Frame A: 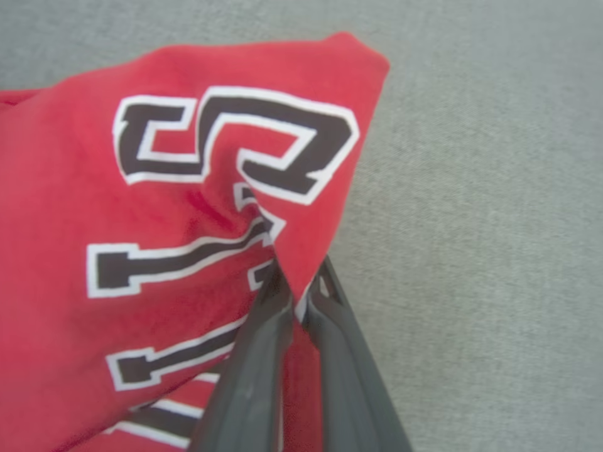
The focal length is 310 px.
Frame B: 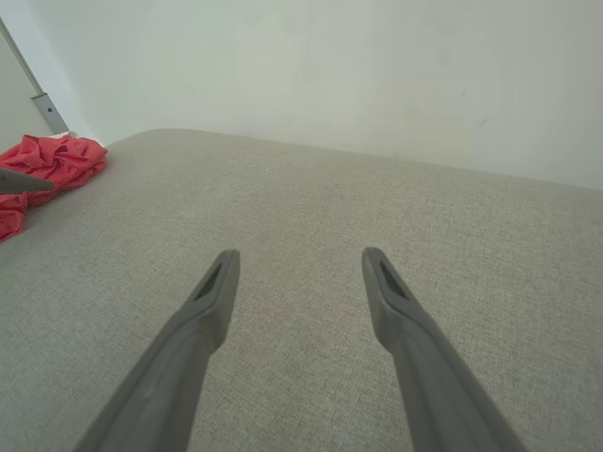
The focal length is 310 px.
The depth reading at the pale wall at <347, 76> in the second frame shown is 0.487 meters.
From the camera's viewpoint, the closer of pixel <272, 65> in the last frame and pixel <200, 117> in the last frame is pixel <272, 65> in the last frame.
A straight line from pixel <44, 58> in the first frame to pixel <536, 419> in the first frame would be 0.263 meters long.
